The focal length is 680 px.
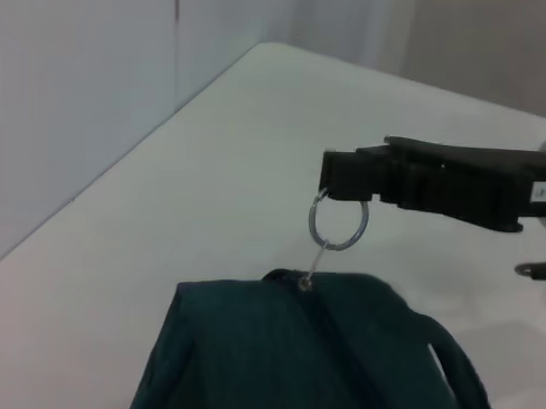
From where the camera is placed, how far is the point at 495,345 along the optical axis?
1.687 ft

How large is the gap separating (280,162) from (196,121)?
0.340 feet

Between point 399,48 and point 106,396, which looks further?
point 399,48

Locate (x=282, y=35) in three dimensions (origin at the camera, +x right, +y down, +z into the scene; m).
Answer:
(0.013, -0.226, 0.902)

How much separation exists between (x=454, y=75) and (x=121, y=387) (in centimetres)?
137.2

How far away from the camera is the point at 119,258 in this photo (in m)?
0.54

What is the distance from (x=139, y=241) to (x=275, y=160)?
0.551 ft

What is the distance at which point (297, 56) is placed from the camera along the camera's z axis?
32.22 inches

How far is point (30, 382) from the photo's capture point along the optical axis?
17.80 inches

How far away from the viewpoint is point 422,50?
167.6 cm

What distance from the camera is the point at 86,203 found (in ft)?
1.91

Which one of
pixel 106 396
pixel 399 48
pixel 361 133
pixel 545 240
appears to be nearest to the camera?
pixel 106 396

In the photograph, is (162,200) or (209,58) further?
(209,58)

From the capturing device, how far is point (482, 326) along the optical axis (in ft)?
1.73

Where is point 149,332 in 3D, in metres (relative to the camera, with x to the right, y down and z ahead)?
(-0.089, 0.092, 0.493)

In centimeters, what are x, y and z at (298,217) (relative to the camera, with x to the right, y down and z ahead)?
(2.2, 1.1, 60.1)

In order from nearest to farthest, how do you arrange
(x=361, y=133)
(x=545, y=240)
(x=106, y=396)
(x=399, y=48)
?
(x=106, y=396) < (x=545, y=240) < (x=361, y=133) < (x=399, y=48)

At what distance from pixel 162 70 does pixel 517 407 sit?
16.33 inches

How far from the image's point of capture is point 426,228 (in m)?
0.61

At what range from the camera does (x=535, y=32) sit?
151.0cm

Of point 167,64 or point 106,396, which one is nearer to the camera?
point 106,396

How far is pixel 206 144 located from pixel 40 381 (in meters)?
0.29

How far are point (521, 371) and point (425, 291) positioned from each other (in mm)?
91
